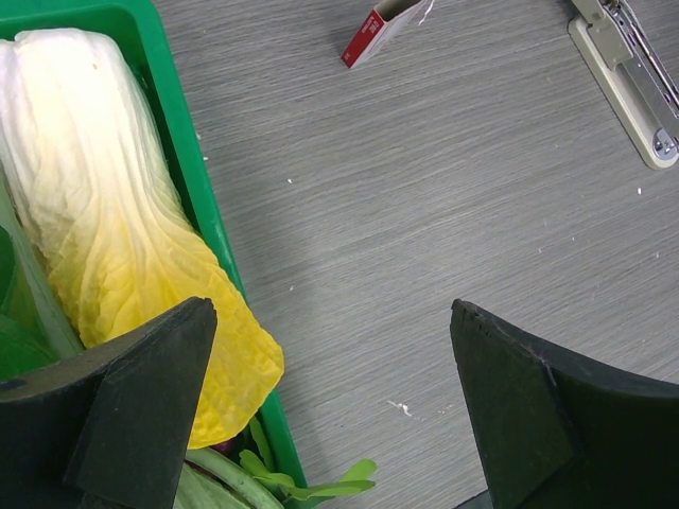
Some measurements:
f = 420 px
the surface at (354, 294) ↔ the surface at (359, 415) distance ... 91 mm
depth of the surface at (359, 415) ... 307 mm
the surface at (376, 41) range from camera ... 251 mm
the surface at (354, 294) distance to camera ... 299 mm
